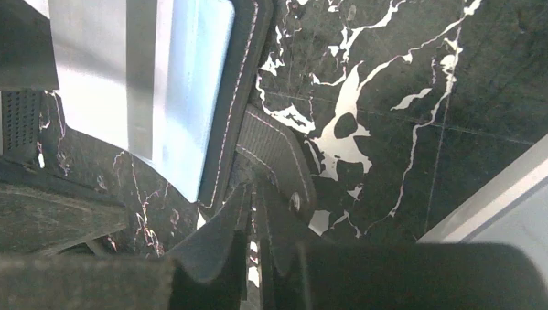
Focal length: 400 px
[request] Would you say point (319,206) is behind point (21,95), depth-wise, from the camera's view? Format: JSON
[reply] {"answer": false}
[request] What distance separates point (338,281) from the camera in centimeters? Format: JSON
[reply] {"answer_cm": 3}
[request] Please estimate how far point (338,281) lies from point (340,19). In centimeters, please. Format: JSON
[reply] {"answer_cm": 10}
